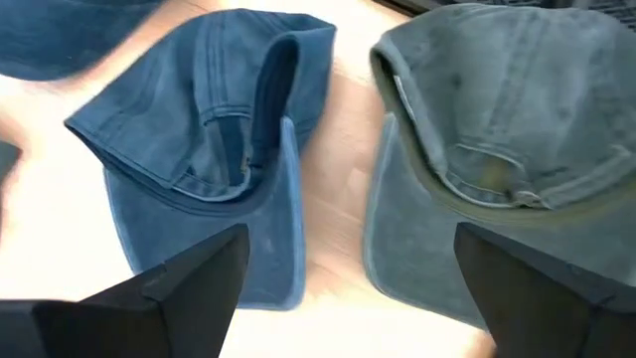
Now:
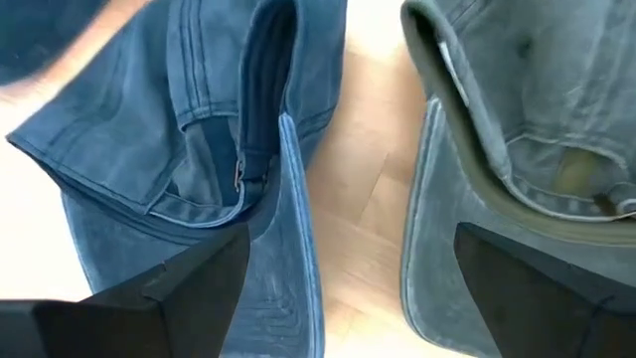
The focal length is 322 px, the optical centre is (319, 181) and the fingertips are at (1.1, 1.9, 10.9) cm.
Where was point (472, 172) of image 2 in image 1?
[417, 167]
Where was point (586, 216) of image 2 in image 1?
[497, 203]
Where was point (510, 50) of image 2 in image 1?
[449, 83]
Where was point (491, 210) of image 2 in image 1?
[431, 196]
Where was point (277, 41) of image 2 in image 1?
[283, 65]
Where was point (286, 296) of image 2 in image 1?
[278, 253]
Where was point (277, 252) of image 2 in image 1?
[273, 221]
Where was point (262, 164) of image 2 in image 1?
[265, 154]
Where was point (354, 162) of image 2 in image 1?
[333, 156]
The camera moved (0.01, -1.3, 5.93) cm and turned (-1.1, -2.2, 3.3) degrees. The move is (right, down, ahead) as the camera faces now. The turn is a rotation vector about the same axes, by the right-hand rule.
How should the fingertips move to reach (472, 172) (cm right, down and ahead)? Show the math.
In image 1: (417, 167)
Lens distortion: small
Without the rotation = (417, 167) rotated by (1.1, 2.2, -3.3) degrees = (430, 155)
Disparity in x = 430 - 472 = -42 px
Pixels from centre = 430 - 319 = 111 px
Depth = (focal length * move right - pixels from centre * move ahead) / disparity = (322 * 0.01 - 111 * 5.93) / (-42) = (3.22 - 658.23) / (-42) = -655.01 / (-42) = 15.6 cm
Right of the camera = (x - centre x) * depth / focal length = (472 - 319) * 15.6 / 322 = 7.4 cm
Down from the camera = (y - centre y) * depth / focal length = (172 - 181) * 15.6 / 322 = -0.4 cm
Offset = (right, down, depth) - fingertips = (7.4, -0.4, 15.6) - (1.1, 1.9, 10.9) = (6.3, -2.3, 4.7) cm
Between the fingers? no
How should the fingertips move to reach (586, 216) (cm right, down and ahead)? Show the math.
In image 1: (497, 203)
Lens distortion: small
Without the rotation = (497, 203) rotated by (1.1, 2.2, -3.3) degrees = (514, 186)
Disparity in x = 514 - 586 = -72 px
Pixels from centre = 514 - 319 = 195 px
Depth = (focal length * move right - pixels from centre * move ahead) / disparity = (322 * 0.01 - 195 * 5.93) / (-72) = (3.22 - 1156.35) / (-72) = -1153.13 / (-72) = 16.0 cm
Right of the camera ≈ 13.5 cm
Down from the camera ≈ 1.8 cm
Offset = (right, down, depth) - fingertips = (13.5, 1.8, 16.0) - (1.1, 1.9, 10.9) = (12.4, -0.1, 5.1) cm
Between the fingers? no
